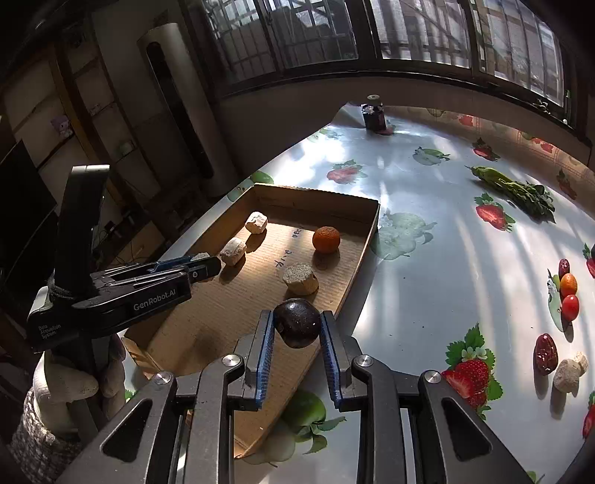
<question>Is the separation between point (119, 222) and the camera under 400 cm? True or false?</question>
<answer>true</answer>
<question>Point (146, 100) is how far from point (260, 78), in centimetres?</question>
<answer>90.6 cm</answer>
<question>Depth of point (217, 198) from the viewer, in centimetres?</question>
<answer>192.1 cm</answer>
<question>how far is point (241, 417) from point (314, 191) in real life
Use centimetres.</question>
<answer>27.7 cm</answer>
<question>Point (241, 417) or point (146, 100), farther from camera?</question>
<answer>point (146, 100)</answer>
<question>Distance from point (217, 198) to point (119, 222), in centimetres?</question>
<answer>92.6 cm</answer>
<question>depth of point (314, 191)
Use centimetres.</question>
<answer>29.7 cm</answer>
